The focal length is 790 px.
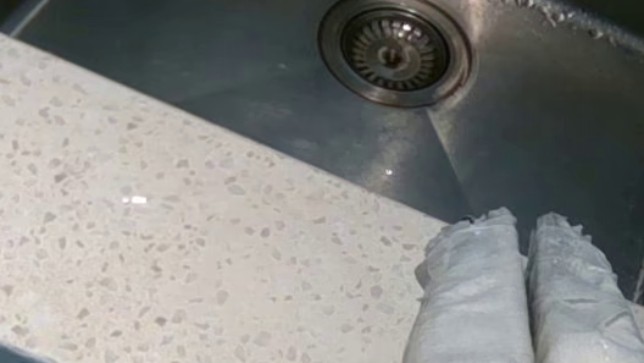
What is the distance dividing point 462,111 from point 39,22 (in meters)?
0.31

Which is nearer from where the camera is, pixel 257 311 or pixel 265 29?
pixel 257 311

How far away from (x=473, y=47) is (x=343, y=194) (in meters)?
0.41

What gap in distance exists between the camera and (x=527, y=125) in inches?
24.09

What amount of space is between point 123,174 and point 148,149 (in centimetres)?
1.2

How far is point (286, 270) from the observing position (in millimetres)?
259

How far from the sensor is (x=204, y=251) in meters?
0.26

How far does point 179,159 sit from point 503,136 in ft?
1.23

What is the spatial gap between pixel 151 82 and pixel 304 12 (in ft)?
0.44

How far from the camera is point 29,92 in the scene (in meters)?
0.29

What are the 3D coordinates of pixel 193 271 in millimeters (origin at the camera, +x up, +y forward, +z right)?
(-29, 257, -40)

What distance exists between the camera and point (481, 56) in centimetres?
65.0

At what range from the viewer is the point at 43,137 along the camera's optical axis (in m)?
0.28

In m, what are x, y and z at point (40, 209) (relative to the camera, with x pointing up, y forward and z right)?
(-0.010, 0.267, -0.088)

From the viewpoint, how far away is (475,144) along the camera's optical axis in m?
0.60

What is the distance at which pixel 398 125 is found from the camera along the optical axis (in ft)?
1.97

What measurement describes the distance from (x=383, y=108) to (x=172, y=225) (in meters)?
0.36

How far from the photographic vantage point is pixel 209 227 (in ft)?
0.87

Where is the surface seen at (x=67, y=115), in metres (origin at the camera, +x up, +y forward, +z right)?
(0.021, 0.288, -0.085)
